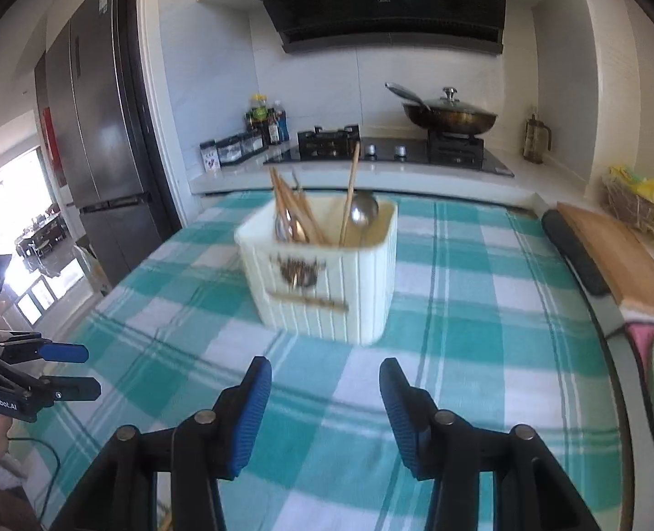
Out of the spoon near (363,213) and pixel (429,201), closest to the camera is the spoon near (363,213).
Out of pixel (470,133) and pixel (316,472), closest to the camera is pixel (316,472).
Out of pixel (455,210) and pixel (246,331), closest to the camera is pixel (246,331).
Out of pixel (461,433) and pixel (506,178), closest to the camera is pixel (461,433).
